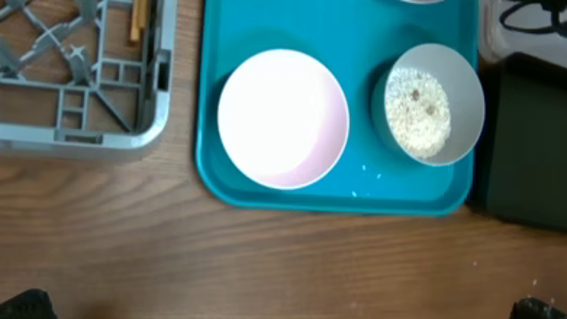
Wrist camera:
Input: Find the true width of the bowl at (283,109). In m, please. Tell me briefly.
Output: Width-wise, the bowl at (283,109) comes in at 0.118 m.
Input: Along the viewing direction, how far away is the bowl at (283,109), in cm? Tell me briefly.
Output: The bowl at (283,109) lies at roughly 43.4 cm from the camera.
